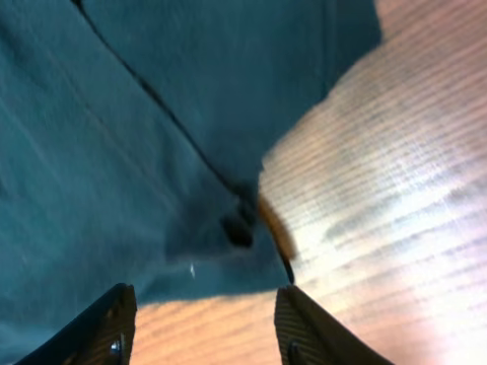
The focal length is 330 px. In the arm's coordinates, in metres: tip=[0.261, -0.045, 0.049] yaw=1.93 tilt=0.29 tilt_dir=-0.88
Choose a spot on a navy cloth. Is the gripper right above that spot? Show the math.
Navy cloth: pixel (86, 116)
Going straight down, the gripper lands at: (240, 198)
Gap right in the image ≈ -0.071 m
Gap up in the image ≈ 0.030 m
Image right, in the arm's axes = (cos(yaw), sin(yaw)) = (cos(1.93), sin(1.93)) = (-0.352, 0.936)
Image up, in the arm's axes = (-sin(yaw), cos(yaw)) = (-0.936, -0.352)
Move = gap right · image right + gap up · image up = -0.071 · (-0.352, 0.936) + 0.030 · (-0.936, -0.352) = (-0.003, -0.077) m
New position = tip + move = (0.261, -0.045) + (-0.003, -0.077) = (0.258, -0.122) m
Length of the move = √((-0.003)² + (-0.077)²) = 0.077 m
Lined up (within 0.02 m)? 0.077 ≥ 0.02, so no
